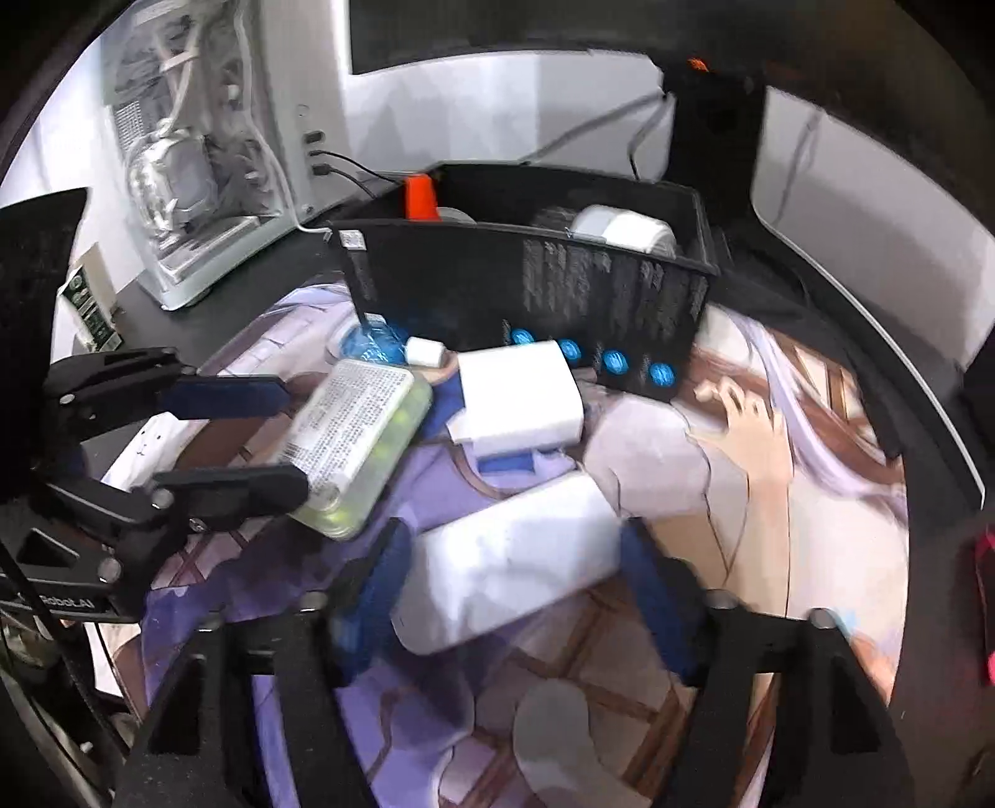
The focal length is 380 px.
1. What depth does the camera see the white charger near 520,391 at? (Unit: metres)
Approx. 0.141 metres
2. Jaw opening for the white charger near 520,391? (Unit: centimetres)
Approx. 4.2 centimetres
